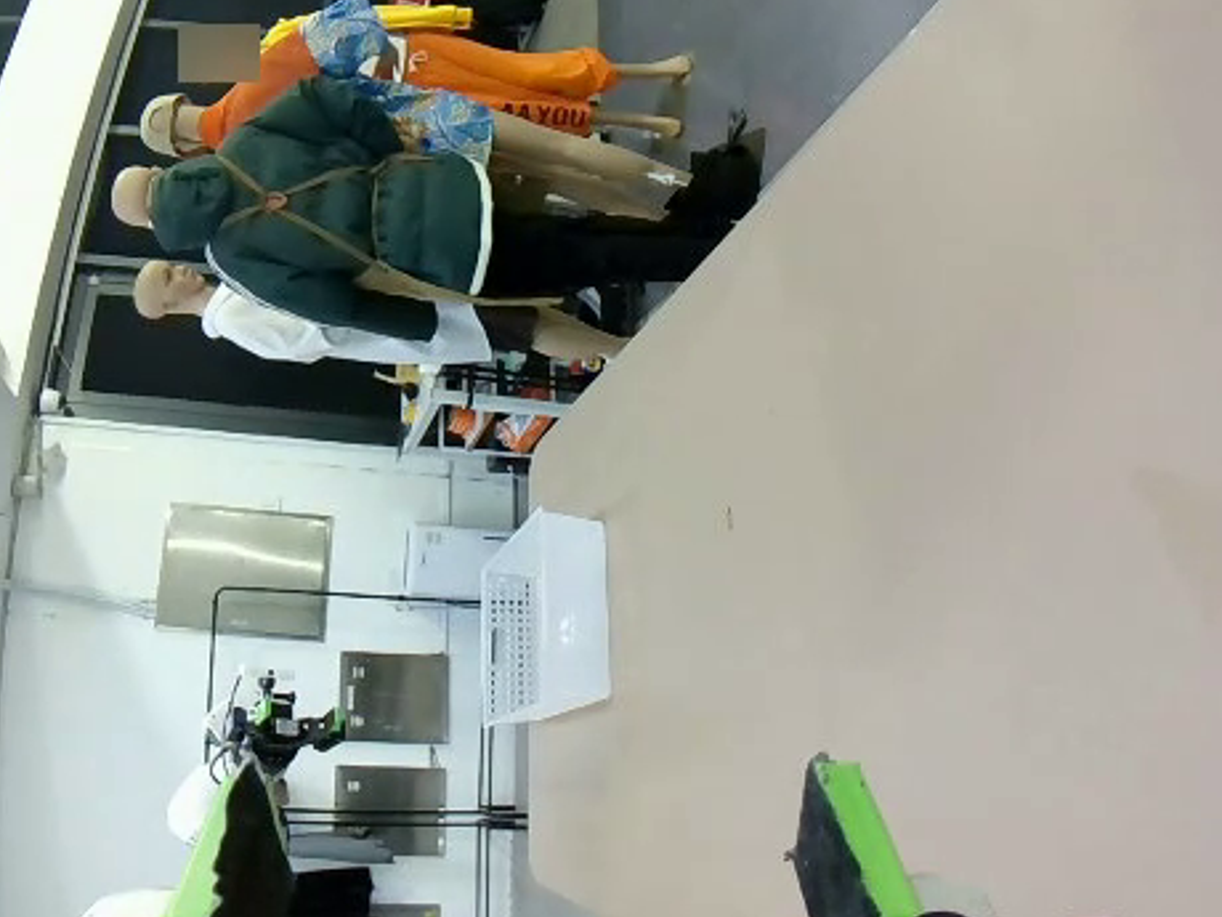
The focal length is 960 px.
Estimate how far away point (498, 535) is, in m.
4.44
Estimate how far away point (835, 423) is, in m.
0.61
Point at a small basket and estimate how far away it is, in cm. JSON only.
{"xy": [540, 583], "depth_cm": 111.3}
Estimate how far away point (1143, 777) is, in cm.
34.1
